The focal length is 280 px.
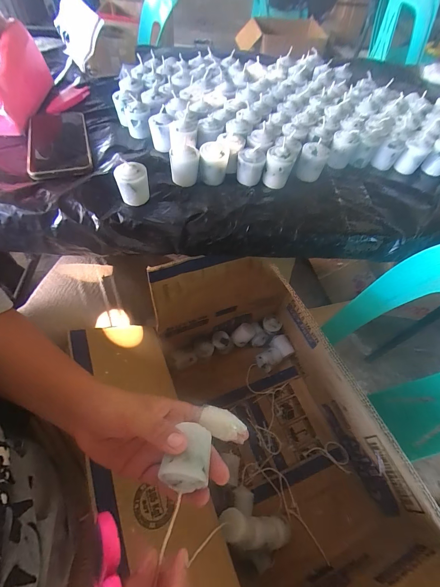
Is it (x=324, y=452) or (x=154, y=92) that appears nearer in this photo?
(x=154, y=92)

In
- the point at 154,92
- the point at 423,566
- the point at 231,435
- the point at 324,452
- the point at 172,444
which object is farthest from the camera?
the point at 324,452

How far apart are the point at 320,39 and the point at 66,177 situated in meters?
2.034

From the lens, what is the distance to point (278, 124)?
16.40 inches

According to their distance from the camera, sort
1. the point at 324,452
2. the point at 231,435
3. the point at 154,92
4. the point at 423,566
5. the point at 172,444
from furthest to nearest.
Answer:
1. the point at 324,452
2. the point at 154,92
3. the point at 423,566
4. the point at 231,435
5. the point at 172,444

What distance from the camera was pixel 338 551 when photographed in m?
0.421

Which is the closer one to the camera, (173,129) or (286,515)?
(173,129)

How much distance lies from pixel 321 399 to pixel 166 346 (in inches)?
11.81

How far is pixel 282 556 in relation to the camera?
425 millimetres

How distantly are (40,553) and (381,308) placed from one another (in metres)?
0.514

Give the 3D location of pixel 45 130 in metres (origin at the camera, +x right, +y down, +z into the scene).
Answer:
(-0.300, -0.279, 0.487)

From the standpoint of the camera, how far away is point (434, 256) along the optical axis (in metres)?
0.374

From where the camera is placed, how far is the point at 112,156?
0.404m

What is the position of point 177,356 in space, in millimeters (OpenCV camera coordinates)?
(-79, 117, 526)

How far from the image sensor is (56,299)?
1.308 ft

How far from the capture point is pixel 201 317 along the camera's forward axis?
1.581 ft

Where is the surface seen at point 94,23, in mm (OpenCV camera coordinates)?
(-207, -445, 468)

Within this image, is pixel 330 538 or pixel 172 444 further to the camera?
pixel 330 538

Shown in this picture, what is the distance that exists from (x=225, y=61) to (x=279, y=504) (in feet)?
2.438

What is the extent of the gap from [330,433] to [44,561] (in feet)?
1.435

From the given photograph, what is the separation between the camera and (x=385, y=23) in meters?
1.276

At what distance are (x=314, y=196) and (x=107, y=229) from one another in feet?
0.897

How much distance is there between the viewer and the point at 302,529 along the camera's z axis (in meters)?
0.432
